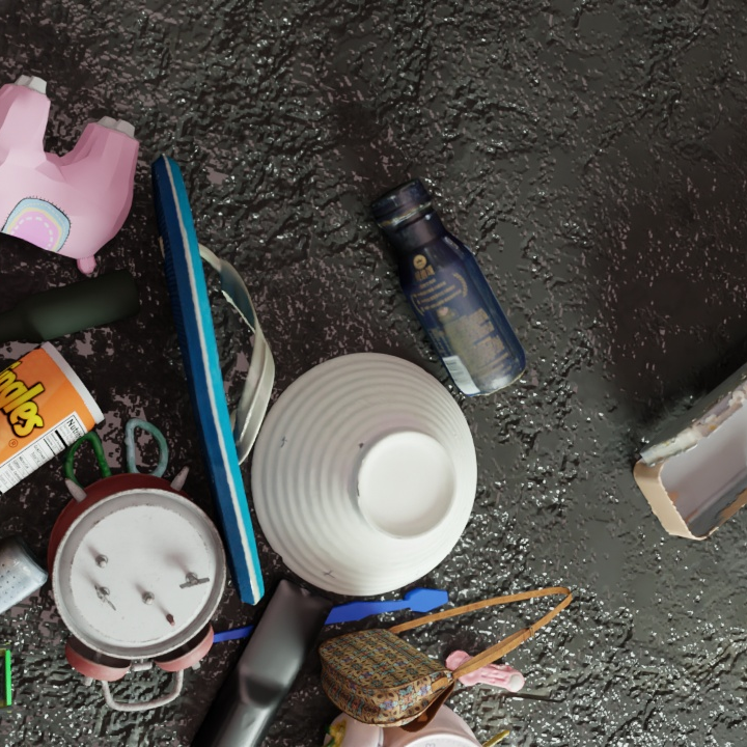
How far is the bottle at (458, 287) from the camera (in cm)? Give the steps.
Edge pixels: (394, 189), (500, 390)
Physical size ~ 16.2 cm
Size in pixels = sqrt((500 - 394)**2 + (390 - 189)**2) = 227 px
Focal length ~ 950 px
Depth = focal length * physical size / size in pixels = 950 * 16.2 / 227 = 67.8 cm
